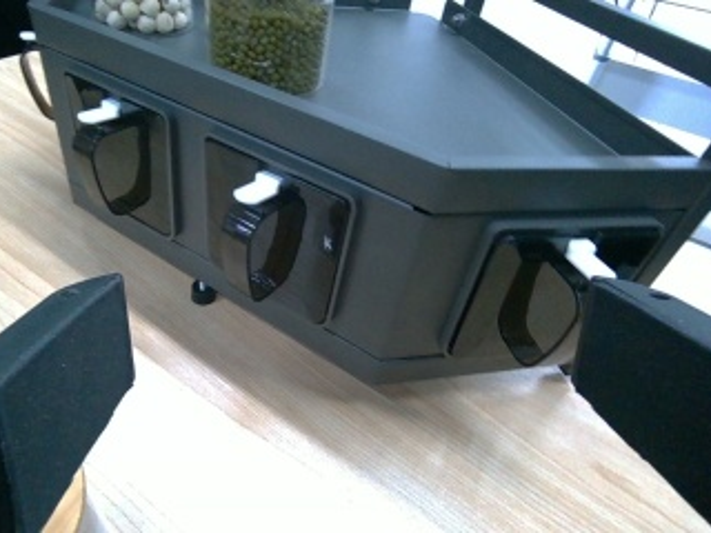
what is distance between pixel x=116, y=440 and pixel x=698, y=238
A) 292 millimetres B) 106 millimetres C) 176 millimetres D) 485 millimetres
D)
Measure how far pixel x=198, y=263 and pixel x=509, y=54 are from each other.
A) 496 millimetres B) 248 millimetres C) 125 millimetres
B)
how far away is pixel x=698, y=238 from the camera in this shot
A) 220 millimetres B) 924 millimetres C) 451 millimetres
C)
Which one is closer to the lens, pixel x=198, y=263 or pixel x=223, y=176, in this image?
A) pixel x=198, y=263 B) pixel x=223, y=176
B)
From the camera, how far is pixel x=116, y=440?
A) 231 millimetres B) 432 millimetres C) 123 millimetres
A)
